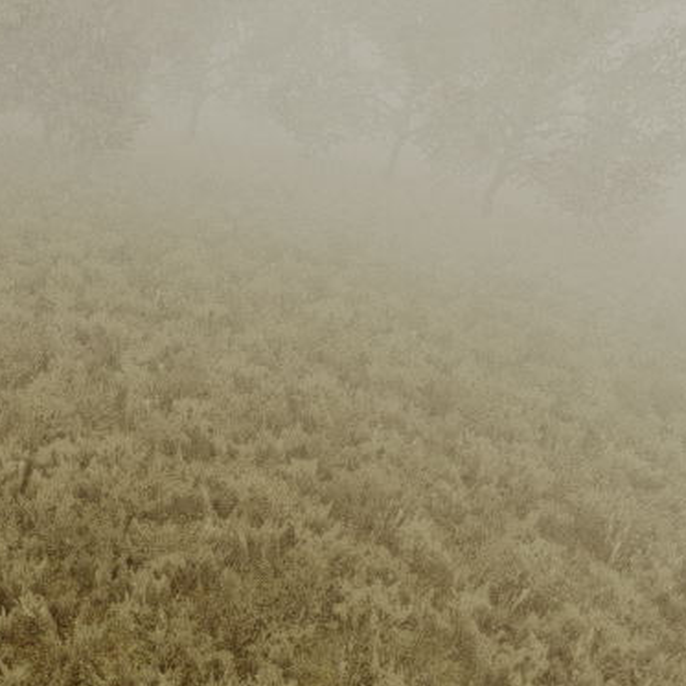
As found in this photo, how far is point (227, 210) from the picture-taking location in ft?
55.2

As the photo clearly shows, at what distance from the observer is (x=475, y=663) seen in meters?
4.77

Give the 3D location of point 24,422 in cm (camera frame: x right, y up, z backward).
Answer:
(-330, -82, -564)

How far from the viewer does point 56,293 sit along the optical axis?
8.59 meters

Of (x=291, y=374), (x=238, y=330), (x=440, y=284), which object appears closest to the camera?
(x=291, y=374)

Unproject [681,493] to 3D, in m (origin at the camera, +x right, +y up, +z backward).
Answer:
(3.74, -1.72, -7.33)

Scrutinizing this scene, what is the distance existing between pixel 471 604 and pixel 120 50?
718 inches

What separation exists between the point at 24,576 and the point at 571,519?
17.3ft

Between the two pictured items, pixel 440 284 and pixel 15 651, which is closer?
pixel 15 651

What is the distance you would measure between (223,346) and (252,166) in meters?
18.5

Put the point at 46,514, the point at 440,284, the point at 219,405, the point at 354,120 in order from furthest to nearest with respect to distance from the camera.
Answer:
the point at 354,120
the point at 440,284
the point at 219,405
the point at 46,514

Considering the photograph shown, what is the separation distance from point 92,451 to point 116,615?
2.01 metres

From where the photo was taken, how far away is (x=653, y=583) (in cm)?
592

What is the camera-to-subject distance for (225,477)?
216 inches

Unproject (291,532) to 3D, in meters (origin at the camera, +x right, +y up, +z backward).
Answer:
(-0.49, -1.71, -5.27)

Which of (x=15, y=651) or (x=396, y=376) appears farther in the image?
(x=396, y=376)

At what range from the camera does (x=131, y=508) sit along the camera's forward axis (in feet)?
17.5

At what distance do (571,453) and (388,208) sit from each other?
45.0 ft

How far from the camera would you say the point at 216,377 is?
7.28 metres

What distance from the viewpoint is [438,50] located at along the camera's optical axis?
65.6 ft

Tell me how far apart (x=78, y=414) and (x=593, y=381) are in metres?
7.92

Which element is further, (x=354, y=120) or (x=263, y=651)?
(x=354, y=120)

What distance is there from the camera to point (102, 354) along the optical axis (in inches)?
307
